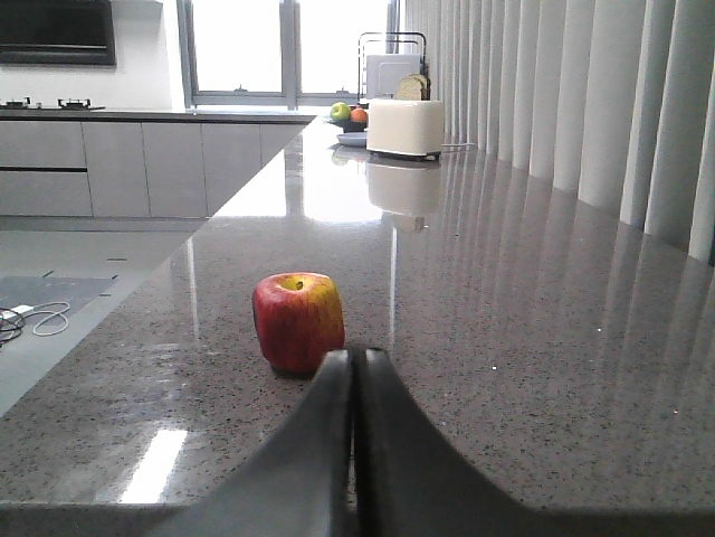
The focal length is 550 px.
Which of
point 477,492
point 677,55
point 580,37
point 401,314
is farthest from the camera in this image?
point 580,37

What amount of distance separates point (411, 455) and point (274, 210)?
0.91 meters

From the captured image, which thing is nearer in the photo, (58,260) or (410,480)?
(410,480)

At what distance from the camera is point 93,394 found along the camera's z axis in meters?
0.38

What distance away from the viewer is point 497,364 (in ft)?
1.42

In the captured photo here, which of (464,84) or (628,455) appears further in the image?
(464,84)

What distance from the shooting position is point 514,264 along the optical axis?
682 mm

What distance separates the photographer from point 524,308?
0.55 meters

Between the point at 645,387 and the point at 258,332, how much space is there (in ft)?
0.93

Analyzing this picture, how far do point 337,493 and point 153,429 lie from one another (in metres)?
0.31

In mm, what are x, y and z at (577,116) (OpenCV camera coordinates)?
(450, -270, 1135)

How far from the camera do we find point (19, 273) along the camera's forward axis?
10.774 feet

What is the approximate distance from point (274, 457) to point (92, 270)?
11.981 feet

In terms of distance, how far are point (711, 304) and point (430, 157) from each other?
117.3 cm

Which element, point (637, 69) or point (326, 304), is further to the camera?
point (637, 69)

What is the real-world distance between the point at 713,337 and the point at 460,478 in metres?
0.51

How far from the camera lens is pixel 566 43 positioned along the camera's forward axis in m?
1.14

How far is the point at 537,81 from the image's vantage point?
131.0 cm

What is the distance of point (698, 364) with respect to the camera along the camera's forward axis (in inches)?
17.36

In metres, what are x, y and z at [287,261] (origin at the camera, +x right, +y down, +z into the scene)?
(-0.087, 0.016, 0.690)

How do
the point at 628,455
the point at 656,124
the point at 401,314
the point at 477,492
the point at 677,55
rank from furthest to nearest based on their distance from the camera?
the point at 656,124, the point at 677,55, the point at 401,314, the point at 628,455, the point at 477,492

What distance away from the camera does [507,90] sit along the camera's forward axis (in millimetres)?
1603

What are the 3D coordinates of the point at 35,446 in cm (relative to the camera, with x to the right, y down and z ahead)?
(-18.8, 11.6, 32.5)
